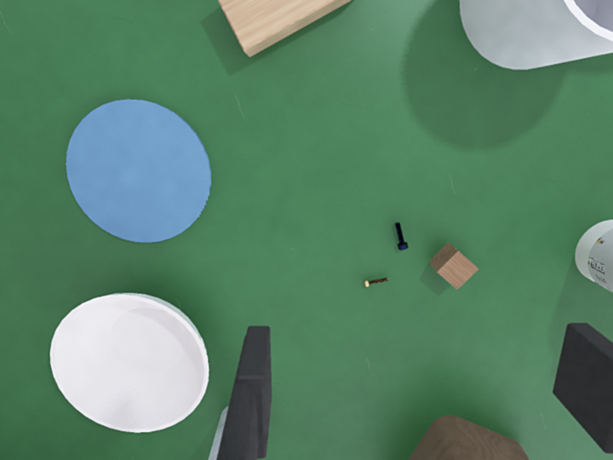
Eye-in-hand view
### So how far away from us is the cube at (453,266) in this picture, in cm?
29.5 centimetres.

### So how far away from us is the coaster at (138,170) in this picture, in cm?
29.3 centimetres.

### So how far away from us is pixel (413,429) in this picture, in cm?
35.9 centimetres.

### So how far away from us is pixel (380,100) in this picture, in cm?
28.4 centimetres.

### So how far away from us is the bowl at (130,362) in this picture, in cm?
33.6 centimetres.

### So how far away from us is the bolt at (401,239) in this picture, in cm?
30.6 centimetres.

